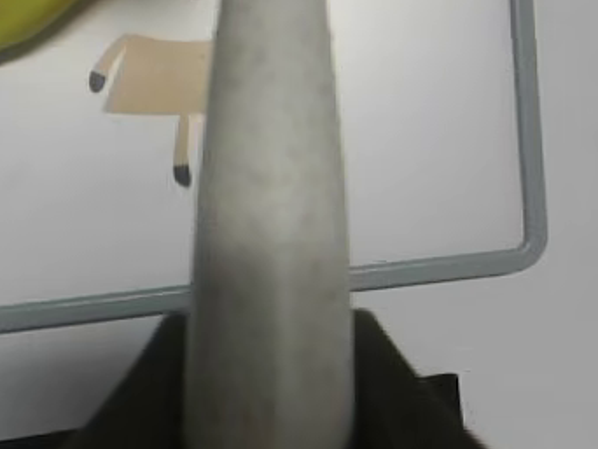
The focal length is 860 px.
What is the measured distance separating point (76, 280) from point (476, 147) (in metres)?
0.13

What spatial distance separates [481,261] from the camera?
0.28 metres

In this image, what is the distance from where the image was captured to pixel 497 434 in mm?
292

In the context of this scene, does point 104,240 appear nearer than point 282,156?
No

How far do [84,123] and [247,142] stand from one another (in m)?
0.18

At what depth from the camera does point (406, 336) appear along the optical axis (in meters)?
0.28

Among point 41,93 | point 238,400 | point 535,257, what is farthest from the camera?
point 535,257

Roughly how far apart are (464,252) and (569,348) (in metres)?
0.05

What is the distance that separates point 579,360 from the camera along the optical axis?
0.29m

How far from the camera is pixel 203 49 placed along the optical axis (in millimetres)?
262

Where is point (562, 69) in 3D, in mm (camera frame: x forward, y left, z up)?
(283, -86, 51)

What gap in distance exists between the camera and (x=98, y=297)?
0.27 meters

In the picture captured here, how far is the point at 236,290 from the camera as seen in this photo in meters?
0.08

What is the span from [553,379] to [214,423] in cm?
23.1

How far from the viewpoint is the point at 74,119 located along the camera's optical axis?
25.9 cm

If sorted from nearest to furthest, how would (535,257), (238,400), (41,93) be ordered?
(238,400), (41,93), (535,257)

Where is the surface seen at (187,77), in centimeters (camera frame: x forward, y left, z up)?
(26.3, 3.4, 4.5)

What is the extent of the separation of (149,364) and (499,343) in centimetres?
20.8

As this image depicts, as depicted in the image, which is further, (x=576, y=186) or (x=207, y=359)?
(x=576, y=186)

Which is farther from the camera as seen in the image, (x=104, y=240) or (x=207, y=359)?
(x=104, y=240)

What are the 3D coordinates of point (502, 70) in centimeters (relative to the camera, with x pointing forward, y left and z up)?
(27.7, -6.5, 5.0)

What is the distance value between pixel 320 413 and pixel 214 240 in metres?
0.02

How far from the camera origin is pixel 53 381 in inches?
10.66
